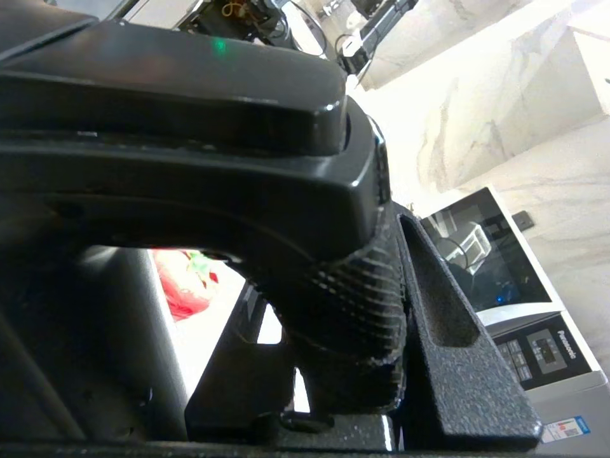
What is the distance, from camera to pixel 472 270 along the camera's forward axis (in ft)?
2.43

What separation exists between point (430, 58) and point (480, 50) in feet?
1.43

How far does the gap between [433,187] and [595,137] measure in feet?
1.76

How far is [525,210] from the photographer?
123.8 centimetres

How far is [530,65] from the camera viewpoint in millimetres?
1309

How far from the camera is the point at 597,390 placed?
499 millimetres

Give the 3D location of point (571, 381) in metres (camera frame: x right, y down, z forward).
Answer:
(0.332, 0.190, 0.502)

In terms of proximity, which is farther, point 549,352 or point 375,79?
point 375,79

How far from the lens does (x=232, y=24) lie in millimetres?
1077

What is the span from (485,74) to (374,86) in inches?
23.16

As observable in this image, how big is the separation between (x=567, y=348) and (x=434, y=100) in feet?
3.52

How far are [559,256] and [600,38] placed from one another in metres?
0.67

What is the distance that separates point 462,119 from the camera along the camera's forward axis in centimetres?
143.0

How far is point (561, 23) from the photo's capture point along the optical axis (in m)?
1.24

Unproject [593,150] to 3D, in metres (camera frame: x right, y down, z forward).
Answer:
(0.871, -0.237, 1.218)

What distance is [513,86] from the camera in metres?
1.35

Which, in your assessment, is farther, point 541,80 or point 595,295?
point 541,80

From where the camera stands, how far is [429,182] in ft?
5.14

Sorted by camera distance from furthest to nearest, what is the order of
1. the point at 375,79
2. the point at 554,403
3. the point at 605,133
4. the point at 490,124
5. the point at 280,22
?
the point at 375,79, the point at 490,124, the point at 605,133, the point at 280,22, the point at 554,403

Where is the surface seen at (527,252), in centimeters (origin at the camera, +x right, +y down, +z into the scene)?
(37.5, 3.9, 68.3)

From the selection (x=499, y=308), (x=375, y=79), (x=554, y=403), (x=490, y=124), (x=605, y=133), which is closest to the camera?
(x=554, y=403)

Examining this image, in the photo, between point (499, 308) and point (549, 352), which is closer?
point (549, 352)

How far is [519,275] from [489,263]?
2.66 inches
